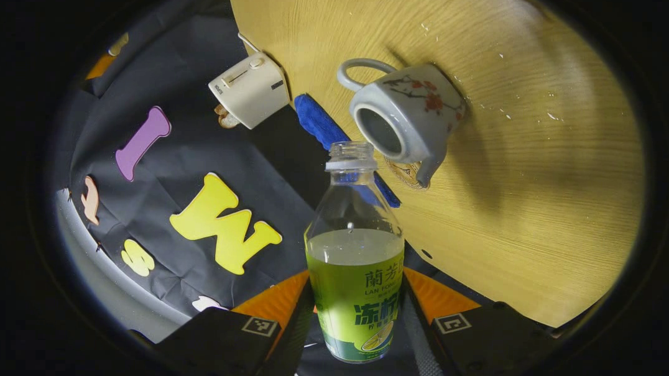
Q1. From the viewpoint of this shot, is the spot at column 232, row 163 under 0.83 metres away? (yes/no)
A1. yes

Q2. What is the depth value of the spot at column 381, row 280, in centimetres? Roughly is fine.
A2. 9 centimetres

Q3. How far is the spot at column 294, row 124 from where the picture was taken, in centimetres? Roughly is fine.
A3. 56 centimetres

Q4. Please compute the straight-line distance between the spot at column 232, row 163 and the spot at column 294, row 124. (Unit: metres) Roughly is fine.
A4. 0.23 metres

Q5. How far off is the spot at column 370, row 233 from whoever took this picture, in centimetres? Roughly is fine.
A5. 9 centimetres

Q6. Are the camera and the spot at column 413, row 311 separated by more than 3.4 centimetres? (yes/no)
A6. yes

